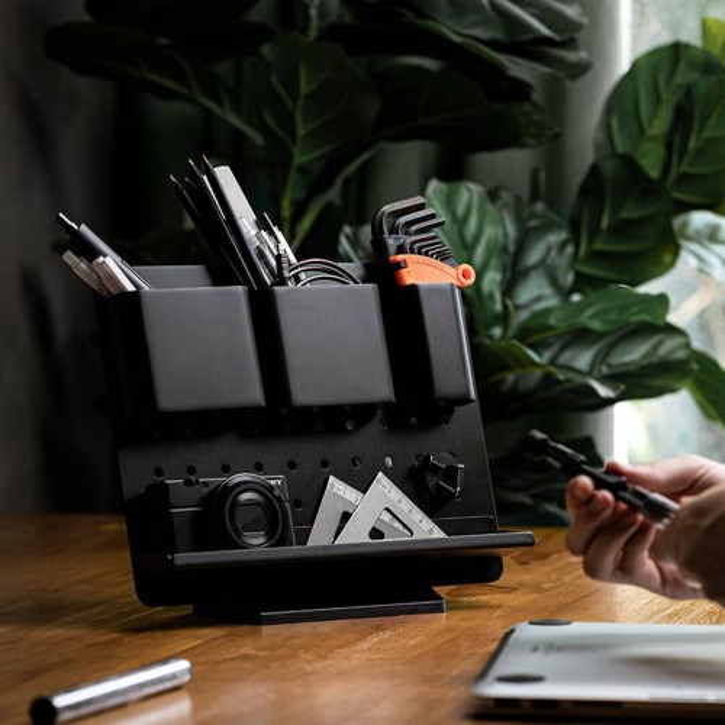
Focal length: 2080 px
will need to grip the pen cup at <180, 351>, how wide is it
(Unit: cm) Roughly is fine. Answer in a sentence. It measures about 9 centimeters.
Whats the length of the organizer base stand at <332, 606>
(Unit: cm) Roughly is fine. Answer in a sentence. I'd put the organizer base stand at <332, 606> at 19 centimeters.
